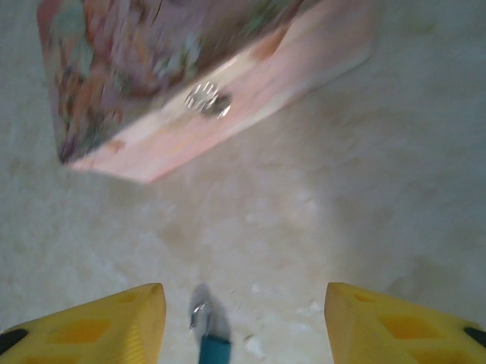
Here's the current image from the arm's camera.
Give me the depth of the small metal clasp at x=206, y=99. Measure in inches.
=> Its depth is about 7.7 inches.
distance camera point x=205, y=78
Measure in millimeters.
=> Close to 181 millimeters.
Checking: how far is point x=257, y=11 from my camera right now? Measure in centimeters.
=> 17.5 centimeters.
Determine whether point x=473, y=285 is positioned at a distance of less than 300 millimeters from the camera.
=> yes
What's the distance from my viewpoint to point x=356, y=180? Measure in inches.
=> Roughly 8.5 inches from the viewpoint.
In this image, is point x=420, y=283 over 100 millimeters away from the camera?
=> yes
